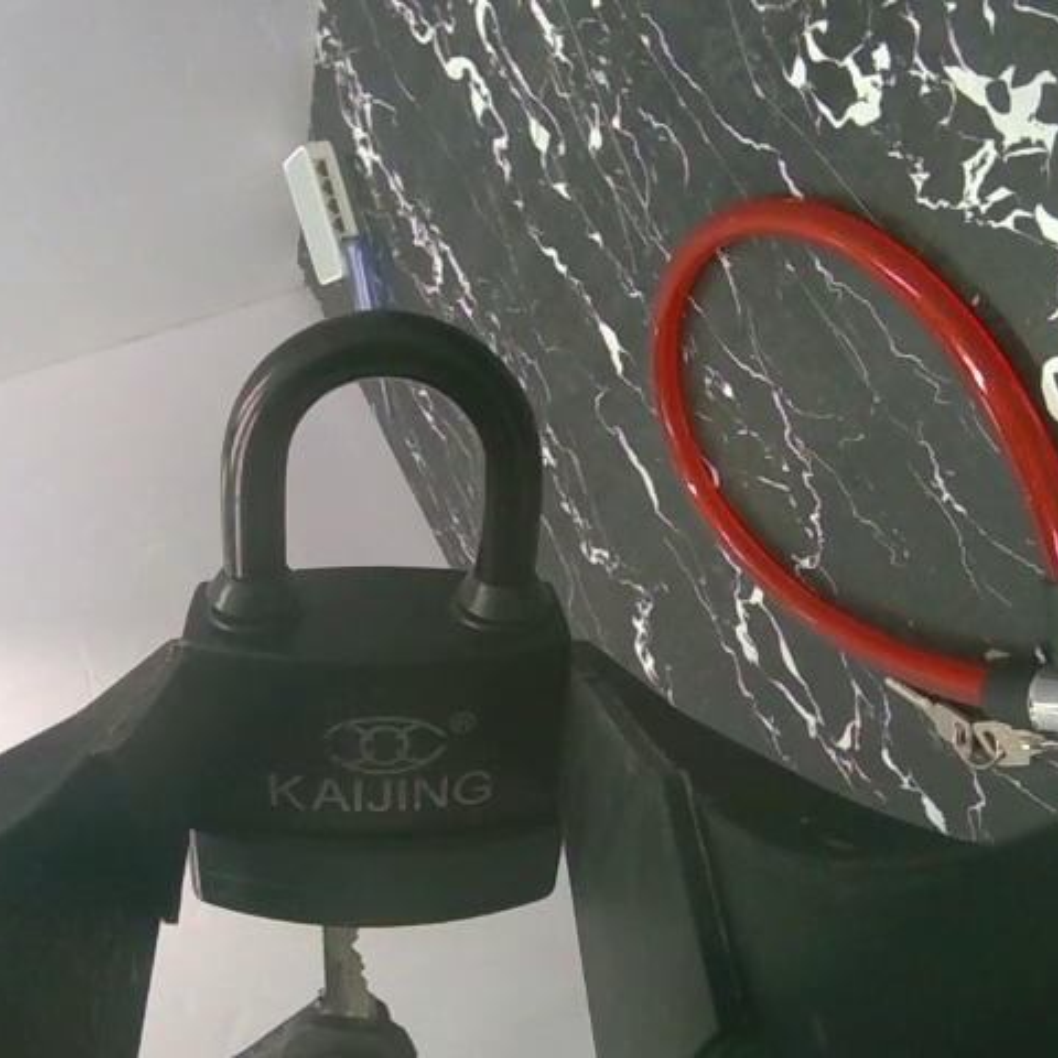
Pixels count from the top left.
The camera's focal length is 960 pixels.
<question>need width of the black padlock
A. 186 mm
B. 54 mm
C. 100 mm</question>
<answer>B</answer>
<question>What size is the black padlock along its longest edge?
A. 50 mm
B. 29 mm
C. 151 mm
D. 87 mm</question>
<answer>D</answer>
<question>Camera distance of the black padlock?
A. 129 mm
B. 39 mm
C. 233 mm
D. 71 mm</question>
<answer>A</answer>
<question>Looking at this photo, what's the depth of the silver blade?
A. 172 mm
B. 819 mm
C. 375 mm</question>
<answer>A</answer>
